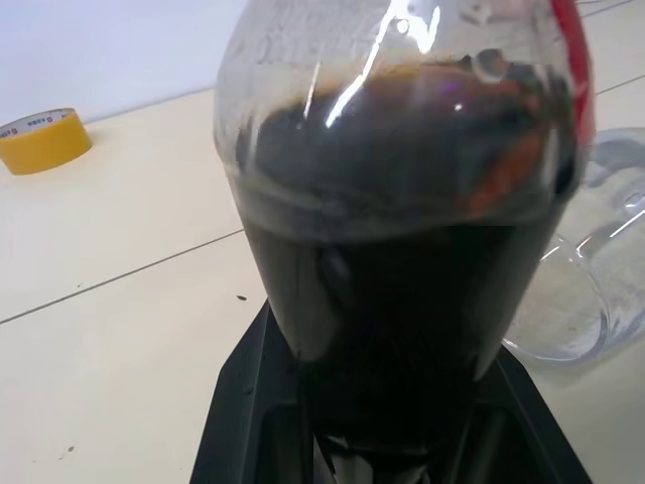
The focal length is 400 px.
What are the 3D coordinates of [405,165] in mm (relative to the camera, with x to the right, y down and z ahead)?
(14, -13, 70)

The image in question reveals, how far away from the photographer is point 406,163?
7.0cm

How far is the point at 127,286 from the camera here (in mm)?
224

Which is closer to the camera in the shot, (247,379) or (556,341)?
(247,379)

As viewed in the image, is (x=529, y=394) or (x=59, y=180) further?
(x=59, y=180)

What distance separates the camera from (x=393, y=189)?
6.7cm

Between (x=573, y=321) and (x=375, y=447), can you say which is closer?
(x=375, y=447)

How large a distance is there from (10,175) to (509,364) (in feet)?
1.679

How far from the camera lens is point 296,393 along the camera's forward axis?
0.201 ft

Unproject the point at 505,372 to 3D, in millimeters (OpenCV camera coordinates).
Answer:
(32, 23, 70)

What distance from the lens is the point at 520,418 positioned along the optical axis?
0.202 feet

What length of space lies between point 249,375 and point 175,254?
0.195 meters

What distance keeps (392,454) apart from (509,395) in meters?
0.021

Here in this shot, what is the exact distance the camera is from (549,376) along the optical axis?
139 millimetres

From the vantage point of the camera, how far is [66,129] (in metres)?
0.415

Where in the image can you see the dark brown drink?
[402, 303]

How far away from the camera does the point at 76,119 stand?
0.432 metres

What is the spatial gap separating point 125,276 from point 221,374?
0.194 metres

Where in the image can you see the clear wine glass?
(591, 292)
